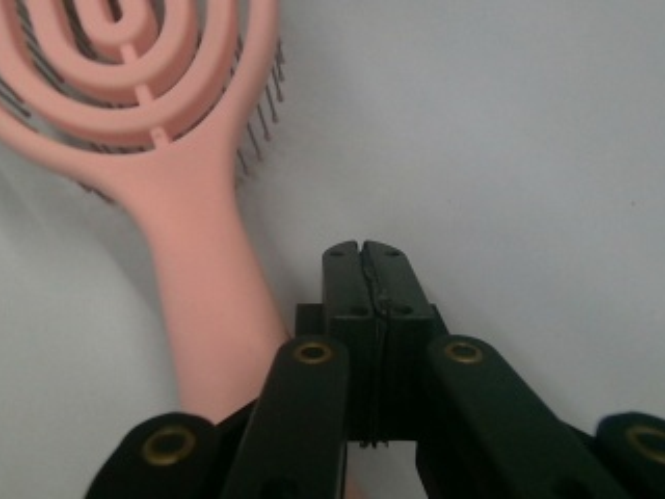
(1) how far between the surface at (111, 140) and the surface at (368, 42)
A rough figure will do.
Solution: Roughly 9 cm.
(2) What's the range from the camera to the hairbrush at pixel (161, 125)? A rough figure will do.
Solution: Somewhere near 9 cm.
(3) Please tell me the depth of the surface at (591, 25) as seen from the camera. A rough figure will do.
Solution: 16 cm or so.
